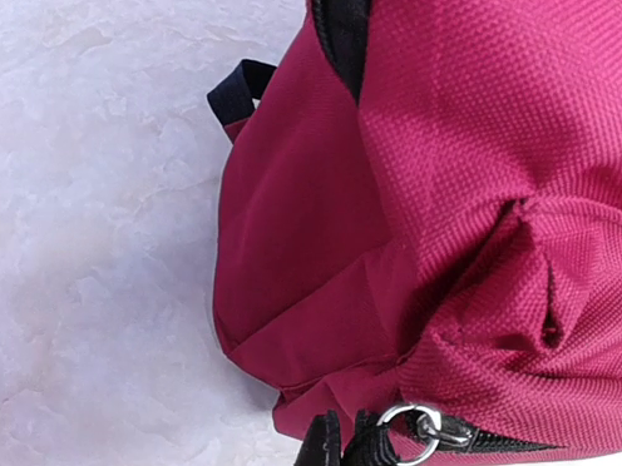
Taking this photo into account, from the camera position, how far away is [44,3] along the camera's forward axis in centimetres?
30.5

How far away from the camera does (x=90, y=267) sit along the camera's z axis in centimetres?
23.5

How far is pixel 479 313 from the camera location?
0.223 ft

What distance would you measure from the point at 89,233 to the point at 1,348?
0.087 metres

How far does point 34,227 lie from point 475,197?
256 millimetres

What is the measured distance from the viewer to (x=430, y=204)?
0.228 feet

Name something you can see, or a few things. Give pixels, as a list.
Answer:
- metal ring (416, 429)

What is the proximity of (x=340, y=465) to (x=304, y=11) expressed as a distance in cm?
38.7

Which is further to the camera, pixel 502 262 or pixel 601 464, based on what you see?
pixel 601 464

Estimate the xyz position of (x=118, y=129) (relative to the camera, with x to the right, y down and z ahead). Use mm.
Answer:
(-131, -68, 276)

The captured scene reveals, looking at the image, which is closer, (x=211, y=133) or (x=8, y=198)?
(x=8, y=198)

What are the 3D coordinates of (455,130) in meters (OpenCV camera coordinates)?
(0.022, -0.015, 0.063)

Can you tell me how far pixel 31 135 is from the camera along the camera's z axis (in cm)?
25.6

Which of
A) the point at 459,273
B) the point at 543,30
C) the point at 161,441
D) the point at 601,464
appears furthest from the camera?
the point at 601,464

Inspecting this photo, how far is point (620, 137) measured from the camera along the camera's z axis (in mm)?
56

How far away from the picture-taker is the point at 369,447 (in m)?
0.077

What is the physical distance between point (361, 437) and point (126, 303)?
0.189 metres

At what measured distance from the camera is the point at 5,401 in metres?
0.190
